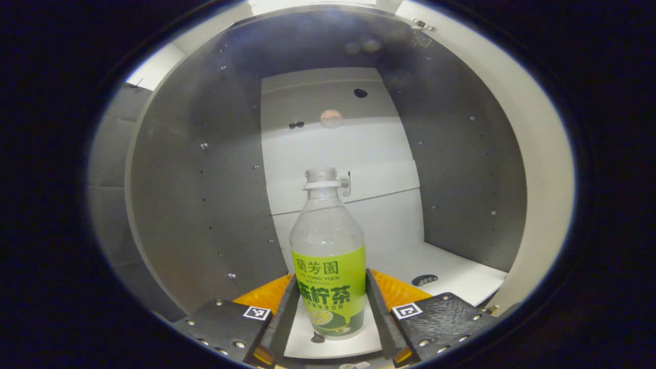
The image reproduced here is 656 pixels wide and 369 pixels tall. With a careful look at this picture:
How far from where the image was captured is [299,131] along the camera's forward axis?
1.232 feet

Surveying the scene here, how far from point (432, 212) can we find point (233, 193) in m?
0.410

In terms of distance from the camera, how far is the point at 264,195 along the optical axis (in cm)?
33.5

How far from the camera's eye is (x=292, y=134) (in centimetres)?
37.4

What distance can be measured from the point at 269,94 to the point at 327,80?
0.568ft

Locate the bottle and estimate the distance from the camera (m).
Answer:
[328, 261], 0.106 m

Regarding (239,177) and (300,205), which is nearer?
(239,177)

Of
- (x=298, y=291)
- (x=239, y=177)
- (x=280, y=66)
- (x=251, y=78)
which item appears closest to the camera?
(x=298, y=291)

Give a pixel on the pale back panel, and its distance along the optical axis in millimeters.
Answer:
(338,144), 378 millimeters

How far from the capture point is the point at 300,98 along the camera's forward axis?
38.1 cm

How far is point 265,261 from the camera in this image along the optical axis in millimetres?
252

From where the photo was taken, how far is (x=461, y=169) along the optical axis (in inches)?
8.58

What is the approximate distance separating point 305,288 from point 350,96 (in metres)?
0.477

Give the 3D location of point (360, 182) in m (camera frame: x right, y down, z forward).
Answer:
(0.077, -0.012, 0.376)

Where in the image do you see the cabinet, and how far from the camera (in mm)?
(205, 205), 136 mm

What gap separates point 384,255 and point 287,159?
363 millimetres

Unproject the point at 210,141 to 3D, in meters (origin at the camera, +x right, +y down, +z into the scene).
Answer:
(-0.144, -0.063, 0.156)

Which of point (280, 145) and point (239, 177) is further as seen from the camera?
point (280, 145)

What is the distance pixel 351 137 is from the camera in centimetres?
38.1

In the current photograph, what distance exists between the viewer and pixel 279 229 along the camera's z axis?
0.356 meters

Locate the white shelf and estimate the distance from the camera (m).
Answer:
[450,277], 0.183 m
